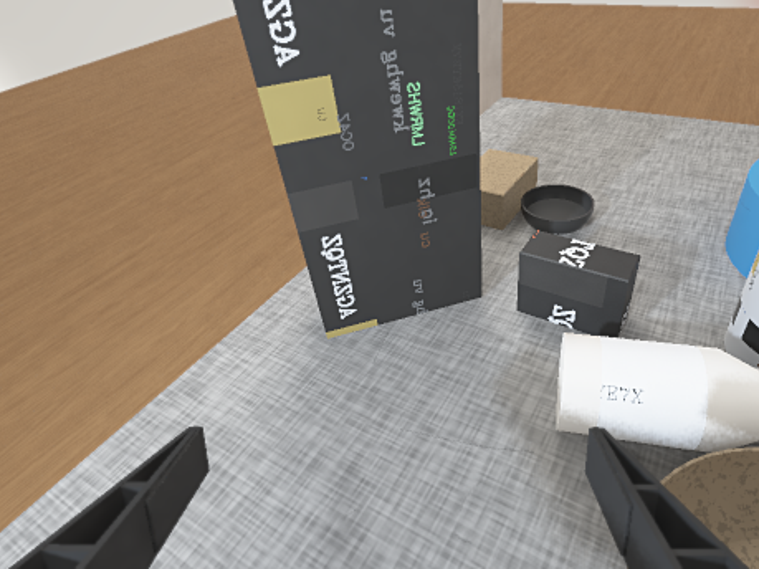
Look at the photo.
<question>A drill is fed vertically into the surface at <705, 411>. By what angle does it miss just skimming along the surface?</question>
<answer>~37 degrees</answer>
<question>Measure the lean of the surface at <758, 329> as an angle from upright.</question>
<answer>~0 degrees</answer>
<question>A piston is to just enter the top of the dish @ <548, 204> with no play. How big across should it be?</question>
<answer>~4.7 centimetres</answer>
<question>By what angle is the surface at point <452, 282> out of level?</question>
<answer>~90 degrees</answer>
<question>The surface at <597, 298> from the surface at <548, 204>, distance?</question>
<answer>~13.4 centimetres</answer>
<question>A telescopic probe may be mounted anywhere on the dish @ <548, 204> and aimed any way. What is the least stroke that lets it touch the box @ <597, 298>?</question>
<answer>~5.6 centimetres</answer>
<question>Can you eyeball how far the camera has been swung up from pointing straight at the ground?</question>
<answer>~51 degrees</answer>
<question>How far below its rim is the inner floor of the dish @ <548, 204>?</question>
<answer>~1.0 centimetres</answer>
